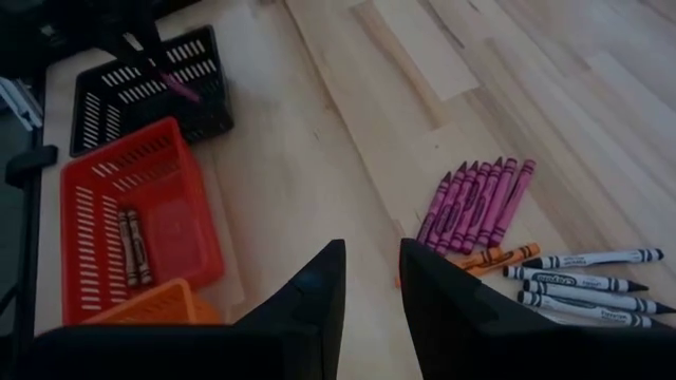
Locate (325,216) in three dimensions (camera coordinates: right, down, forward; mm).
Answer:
(-12, 22, 305)

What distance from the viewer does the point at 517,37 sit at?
35.1 centimetres

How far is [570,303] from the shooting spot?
23.9 cm

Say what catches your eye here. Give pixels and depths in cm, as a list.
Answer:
- red basket (95, 190): 32.2 cm

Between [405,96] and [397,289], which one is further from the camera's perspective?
[405,96]

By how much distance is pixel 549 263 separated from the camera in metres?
0.252

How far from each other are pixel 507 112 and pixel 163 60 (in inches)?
12.97

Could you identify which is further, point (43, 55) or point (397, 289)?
point (43, 55)

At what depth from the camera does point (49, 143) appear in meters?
0.403

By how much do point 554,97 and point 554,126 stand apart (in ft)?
0.104

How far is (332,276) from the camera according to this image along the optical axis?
79 millimetres

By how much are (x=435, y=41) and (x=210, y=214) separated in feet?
0.958

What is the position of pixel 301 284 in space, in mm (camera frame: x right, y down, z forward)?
(-8, 20, 74)

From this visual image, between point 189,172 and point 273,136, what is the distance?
3.75 inches

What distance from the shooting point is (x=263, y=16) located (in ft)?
1.420

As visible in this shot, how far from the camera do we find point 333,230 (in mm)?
299

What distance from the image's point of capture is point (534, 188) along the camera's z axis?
28.3cm

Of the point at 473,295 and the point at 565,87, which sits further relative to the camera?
the point at 565,87
